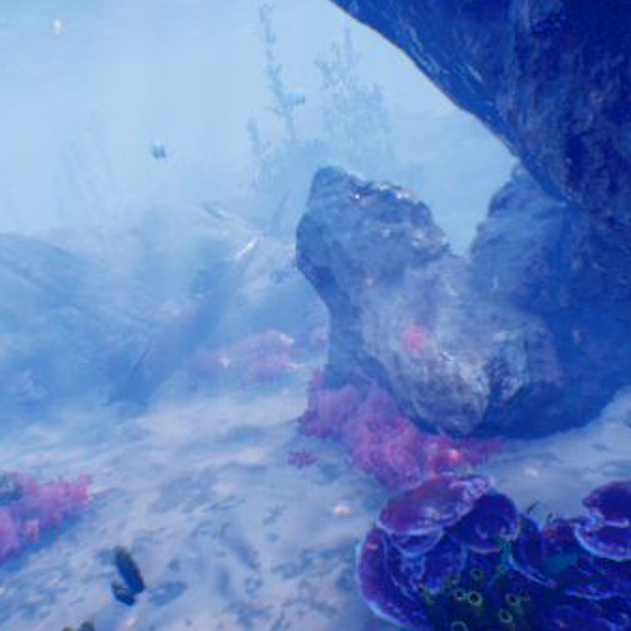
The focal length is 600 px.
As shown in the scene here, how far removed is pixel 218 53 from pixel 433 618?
69.1 metres

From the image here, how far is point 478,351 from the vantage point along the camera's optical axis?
24.8 feet

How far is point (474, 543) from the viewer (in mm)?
5658

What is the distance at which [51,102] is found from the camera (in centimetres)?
6089

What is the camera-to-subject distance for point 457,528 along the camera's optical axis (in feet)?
19.1

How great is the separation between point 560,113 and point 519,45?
782mm

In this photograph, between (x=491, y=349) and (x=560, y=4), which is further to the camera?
(x=491, y=349)

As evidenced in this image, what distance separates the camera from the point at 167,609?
674 cm

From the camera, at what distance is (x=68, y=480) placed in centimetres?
1089

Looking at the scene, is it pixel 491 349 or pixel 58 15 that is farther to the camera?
pixel 58 15

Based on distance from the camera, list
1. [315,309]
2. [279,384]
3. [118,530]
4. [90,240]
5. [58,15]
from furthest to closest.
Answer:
[58,15], [90,240], [315,309], [279,384], [118,530]

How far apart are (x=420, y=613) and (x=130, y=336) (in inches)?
418

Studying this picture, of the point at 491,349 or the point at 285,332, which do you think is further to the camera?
the point at 285,332

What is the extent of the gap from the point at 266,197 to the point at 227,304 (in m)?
8.80

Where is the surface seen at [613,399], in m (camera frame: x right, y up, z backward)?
(3.83, -1.08, -8.11)

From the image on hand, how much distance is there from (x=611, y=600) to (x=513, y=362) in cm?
281

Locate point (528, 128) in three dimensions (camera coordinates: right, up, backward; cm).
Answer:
(213, 190, -619)

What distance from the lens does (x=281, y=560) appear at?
22.9 feet

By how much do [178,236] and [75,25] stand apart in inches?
866

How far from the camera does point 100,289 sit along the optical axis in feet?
56.2

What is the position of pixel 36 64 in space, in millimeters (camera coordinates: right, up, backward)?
(-19651, 17615, -40344)

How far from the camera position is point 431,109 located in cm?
3685

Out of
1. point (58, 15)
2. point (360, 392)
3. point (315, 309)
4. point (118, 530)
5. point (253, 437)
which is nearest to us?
point (118, 530)
